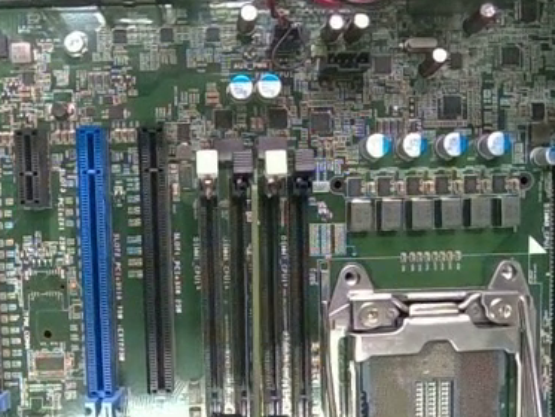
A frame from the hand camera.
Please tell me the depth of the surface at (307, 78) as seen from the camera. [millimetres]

around 209 millimetres

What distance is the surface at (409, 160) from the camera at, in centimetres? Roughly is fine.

around 21 centimetres

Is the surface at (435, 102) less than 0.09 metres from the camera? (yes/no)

no

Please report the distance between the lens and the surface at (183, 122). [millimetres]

around 204 millimetres

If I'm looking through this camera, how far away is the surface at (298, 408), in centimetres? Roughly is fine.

around 20 centimetres

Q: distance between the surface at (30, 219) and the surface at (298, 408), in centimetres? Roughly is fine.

around 12 centimetres

